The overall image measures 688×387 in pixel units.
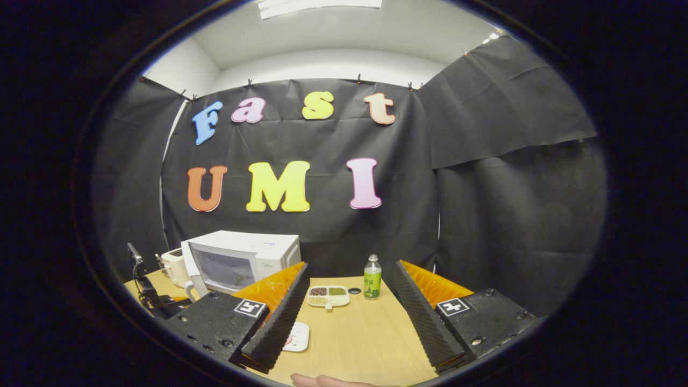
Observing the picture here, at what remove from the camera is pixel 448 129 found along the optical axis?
771 millimetres

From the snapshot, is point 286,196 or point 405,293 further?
point 286,196

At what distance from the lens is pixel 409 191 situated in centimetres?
93.8

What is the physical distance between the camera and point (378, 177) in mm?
911

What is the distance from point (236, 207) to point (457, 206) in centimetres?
116.1

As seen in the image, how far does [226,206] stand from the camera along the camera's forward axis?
0.787m

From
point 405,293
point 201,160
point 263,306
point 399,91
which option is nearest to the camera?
point 263,306

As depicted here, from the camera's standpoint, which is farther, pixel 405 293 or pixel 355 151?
pixel 355 151

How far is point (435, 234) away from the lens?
923mm

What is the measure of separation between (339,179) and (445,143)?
2.089 feet

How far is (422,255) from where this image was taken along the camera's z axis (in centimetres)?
91.7

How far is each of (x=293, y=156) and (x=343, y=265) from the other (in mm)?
719

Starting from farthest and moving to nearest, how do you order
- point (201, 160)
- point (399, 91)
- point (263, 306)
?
point (399, 91), point (201, 160), point (263, 306)

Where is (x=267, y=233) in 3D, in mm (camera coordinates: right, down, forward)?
(-406, 219, 823)

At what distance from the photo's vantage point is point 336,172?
2.963ft

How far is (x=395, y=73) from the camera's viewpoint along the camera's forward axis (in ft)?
3.382

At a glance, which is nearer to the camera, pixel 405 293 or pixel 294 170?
pixel 405 293

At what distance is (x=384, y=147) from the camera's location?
3.051ft

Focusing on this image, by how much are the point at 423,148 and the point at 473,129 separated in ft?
1.265

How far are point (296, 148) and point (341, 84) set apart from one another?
606 mm

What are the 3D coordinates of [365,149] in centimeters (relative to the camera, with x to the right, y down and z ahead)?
(10.9, -30.1, 93.3)

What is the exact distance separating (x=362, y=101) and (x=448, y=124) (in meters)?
0.553

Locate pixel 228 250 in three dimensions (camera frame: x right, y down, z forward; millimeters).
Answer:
(-372, 195, 434)
